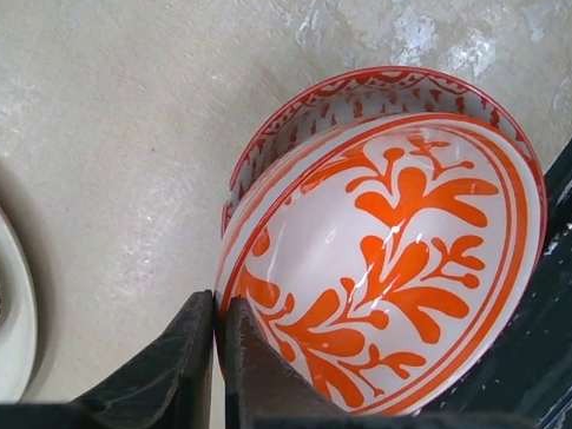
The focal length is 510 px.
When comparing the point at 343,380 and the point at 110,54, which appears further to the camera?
the point at 110,54

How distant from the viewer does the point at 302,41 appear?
0.220 metres

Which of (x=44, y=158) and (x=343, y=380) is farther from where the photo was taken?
(x=44, y=158)

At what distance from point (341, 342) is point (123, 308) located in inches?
4.74

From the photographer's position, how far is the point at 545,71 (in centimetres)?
23.0

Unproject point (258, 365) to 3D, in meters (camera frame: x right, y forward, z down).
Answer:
(-0.005, 0.090, 0.027)

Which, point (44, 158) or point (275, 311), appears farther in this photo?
point (44, 158)

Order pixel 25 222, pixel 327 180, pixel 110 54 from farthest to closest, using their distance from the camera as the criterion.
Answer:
pixel 25 222, pixel 110 54, pixel 327 180

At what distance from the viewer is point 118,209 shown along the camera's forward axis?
238mm

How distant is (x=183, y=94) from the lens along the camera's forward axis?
22.3 cm

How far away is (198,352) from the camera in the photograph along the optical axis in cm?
9.8

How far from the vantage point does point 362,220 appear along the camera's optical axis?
19.1 centimetres

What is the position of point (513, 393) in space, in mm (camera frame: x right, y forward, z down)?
(118, 273, 93)

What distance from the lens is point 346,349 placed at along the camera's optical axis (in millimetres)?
192

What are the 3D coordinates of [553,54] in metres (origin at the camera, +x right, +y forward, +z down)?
(0.115, 0.228, -0.069)

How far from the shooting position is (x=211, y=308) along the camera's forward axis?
0.128m

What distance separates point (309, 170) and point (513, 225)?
81mm

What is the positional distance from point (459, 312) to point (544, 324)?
0.097 m

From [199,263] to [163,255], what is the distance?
0.018 meters

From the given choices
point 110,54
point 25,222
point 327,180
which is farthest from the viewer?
point 25,222

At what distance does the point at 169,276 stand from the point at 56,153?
7.9 cm

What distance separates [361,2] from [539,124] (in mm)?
97

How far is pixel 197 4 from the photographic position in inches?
8.37
